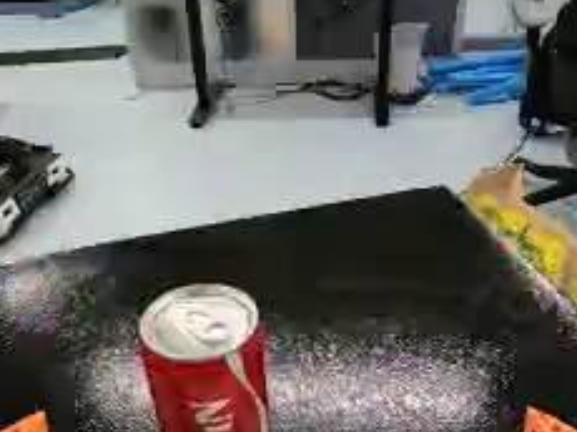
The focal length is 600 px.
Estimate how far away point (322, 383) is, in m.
0.378
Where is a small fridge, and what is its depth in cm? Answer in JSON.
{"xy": [405, 325], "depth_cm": 41.9}
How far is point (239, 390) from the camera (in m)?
0.268
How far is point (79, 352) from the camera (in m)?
0.409
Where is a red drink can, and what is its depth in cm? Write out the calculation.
Pixel: (209, 395)
Opposite edges: (152, 395), (268, 391)
Span in pixels = √((268 - 152)² + (395 - 391)²) = 116 px
Real span ≈ 5.2 cm
Distance = focal length · real span / span in pixels = 600 · 5.2 / 116 = 26.9 cm
